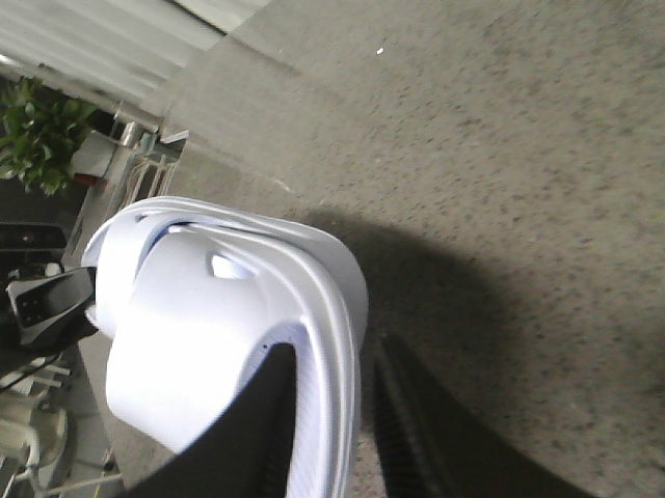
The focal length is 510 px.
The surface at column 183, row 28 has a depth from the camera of 93.9 cm.
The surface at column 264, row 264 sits 22.4 cm from the camera.
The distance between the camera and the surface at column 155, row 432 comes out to 25.3 cm.
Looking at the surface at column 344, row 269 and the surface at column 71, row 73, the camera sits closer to the surface at column 344, row 269.
